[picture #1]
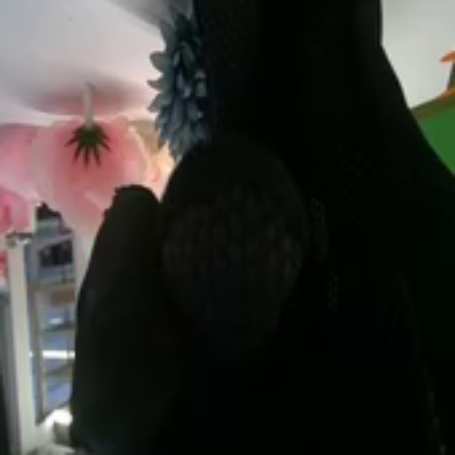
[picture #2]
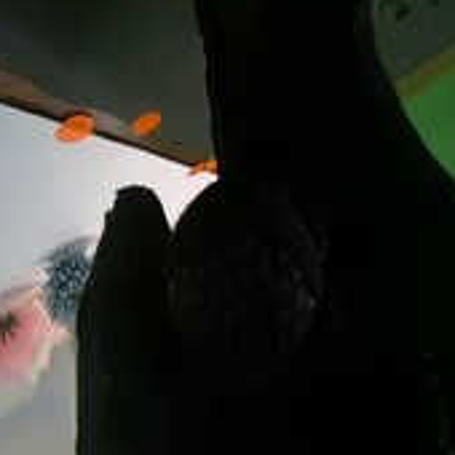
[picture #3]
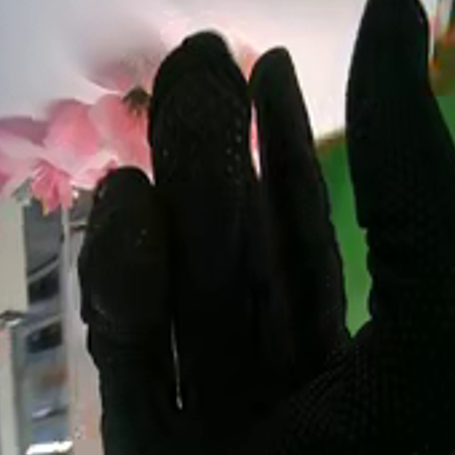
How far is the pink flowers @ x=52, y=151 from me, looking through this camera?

approx. 20 centimeters

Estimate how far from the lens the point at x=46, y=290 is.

approx. 371 centimeters

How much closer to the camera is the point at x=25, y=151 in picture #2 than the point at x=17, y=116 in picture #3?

7 centimeters

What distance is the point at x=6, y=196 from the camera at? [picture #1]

approx. 19 centimeters

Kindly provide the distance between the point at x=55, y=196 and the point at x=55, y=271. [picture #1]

approx. 437 centimeters

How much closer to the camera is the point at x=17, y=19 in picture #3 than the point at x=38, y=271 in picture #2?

9 centimeters

